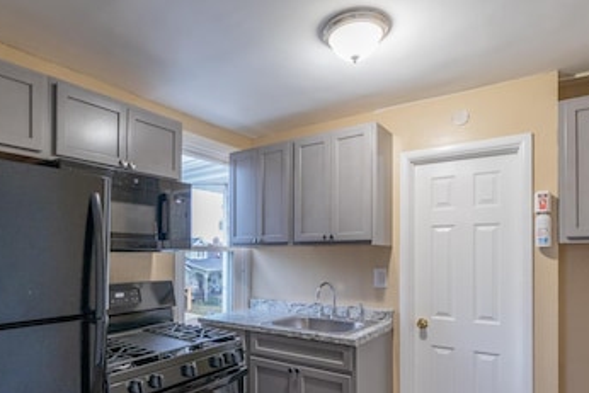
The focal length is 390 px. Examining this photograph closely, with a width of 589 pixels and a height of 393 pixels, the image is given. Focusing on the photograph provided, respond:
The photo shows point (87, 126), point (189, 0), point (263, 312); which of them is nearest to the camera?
point (189, 0)

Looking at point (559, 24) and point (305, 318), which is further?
point (305, 318)

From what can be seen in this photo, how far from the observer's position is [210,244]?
10.7 ft

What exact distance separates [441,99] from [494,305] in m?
1.39

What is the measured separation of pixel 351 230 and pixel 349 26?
4.22 ft

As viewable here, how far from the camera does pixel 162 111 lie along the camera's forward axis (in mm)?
2816

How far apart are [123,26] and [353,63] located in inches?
46.6

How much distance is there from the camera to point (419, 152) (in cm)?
276

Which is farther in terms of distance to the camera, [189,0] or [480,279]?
[480,279]

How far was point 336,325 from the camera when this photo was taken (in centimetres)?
281

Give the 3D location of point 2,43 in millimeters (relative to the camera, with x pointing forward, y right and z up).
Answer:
(1961, -1466, 743)

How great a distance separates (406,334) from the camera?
2.65 meters

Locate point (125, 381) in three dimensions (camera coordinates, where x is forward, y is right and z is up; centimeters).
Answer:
(148, -70, -77)

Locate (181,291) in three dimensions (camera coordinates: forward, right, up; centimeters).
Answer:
(269, -83, -71)

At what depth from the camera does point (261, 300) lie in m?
3.32

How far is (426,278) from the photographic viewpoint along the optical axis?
2.71 meters

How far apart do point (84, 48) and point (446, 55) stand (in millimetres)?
1889

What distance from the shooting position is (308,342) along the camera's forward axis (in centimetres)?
230

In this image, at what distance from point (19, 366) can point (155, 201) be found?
47.9 inches

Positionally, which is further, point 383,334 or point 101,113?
point 383,334

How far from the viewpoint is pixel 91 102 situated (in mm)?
2068

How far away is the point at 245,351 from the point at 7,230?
1749 mm

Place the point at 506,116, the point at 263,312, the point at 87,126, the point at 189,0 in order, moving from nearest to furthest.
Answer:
1. the point at 189,0
2. the point at 87,126
3. the point at 506,116
4. the point at 263,312
